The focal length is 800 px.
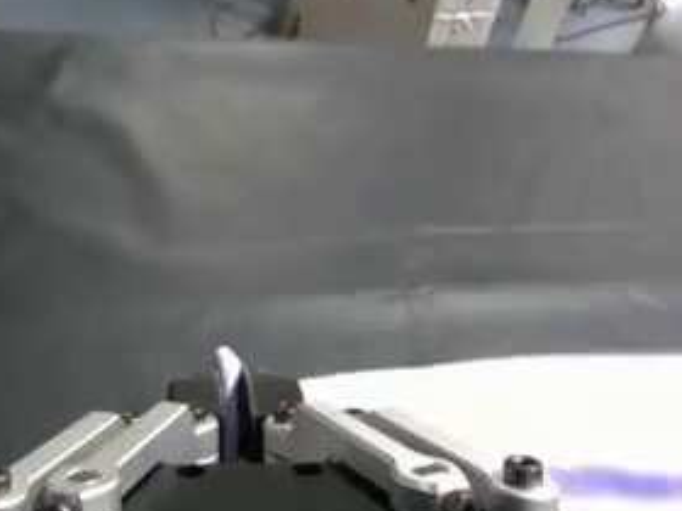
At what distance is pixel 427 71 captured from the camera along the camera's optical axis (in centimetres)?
45.7

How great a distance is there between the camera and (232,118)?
1.272 ft

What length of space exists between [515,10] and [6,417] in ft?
7.814

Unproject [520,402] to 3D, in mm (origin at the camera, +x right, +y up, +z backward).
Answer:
(61, -52, -303)

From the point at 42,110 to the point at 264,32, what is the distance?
1.769m

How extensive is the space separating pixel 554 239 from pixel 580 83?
147 millimetres

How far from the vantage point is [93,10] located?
196.2 centimetres

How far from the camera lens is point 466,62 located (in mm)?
472

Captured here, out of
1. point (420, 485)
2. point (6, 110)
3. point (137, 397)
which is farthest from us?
point (6, 110)

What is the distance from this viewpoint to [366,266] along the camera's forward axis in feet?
1.104

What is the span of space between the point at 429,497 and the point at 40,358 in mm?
158

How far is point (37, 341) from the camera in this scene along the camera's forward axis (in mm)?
271

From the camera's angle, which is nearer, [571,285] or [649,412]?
[649,412]

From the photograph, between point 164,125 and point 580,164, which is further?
point 580,164

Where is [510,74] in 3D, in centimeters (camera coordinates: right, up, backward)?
(9.4, 10.4, -47.3)

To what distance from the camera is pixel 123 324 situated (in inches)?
11.24

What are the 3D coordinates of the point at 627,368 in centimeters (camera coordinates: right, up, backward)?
(10.5, -4.2, -32.7)

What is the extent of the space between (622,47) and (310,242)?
7.393ft

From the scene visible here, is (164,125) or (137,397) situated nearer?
(137,397)

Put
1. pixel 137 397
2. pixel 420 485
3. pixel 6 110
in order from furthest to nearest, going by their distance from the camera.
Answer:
pixel 6 110, pixel 137 397, pixel 420 485

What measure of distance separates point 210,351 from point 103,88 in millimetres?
168

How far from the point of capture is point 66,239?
0.308m

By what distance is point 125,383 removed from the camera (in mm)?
269
